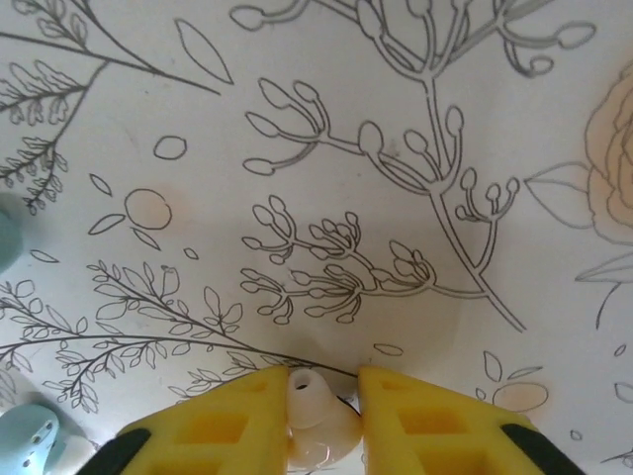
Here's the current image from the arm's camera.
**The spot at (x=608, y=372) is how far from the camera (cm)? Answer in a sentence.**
The distance from the camera to the spot at (x=608, y=372) is 8.7 cm.

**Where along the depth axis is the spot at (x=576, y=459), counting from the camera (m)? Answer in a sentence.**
Seen from the camera, the spot at (x=576, y=459) lies at a depth of 0.102 m.

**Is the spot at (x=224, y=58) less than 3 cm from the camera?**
Nope

